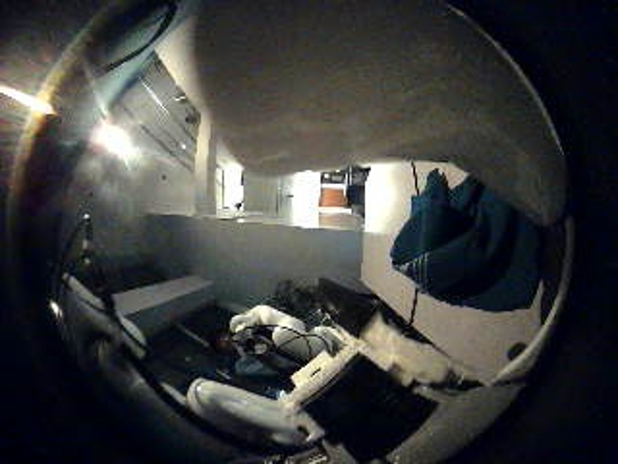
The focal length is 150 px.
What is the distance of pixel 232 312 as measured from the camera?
2379 mm

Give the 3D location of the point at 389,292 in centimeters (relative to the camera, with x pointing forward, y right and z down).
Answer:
(49.8, 30.9, 24.9)

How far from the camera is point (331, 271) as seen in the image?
2111 millimetres

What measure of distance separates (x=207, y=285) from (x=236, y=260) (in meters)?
0.983

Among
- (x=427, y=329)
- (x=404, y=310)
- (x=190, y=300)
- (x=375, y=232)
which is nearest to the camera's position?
(x=427, y=329)

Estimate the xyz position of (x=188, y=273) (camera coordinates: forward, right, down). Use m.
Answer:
(2.530, -2.646, 0.977)

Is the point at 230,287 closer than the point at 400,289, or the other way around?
the point at 400,289

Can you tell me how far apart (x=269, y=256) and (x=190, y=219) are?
1.788 metres

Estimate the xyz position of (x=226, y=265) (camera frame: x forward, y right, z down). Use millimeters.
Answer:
(2346, -1466, 657)

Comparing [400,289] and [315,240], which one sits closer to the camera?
[400,289]

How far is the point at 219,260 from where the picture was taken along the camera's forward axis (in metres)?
2.351

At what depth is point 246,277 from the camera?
2329 mm

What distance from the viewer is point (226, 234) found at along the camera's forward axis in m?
2.256

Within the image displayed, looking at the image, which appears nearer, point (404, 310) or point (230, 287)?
point (404, 310)

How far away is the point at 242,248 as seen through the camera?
88.74 inches

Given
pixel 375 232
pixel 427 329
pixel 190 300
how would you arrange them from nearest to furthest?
pixel 427 329 → pixel 375 232 → pixel 190 300

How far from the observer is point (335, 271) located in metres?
2.102

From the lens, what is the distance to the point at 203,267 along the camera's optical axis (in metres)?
2.436

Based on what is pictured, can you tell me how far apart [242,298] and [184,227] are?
72.36 inches

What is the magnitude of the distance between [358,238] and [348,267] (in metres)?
0.448

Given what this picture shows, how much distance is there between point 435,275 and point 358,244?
6.464ft

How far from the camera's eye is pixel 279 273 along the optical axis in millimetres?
2231

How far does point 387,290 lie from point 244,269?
232.6 cm
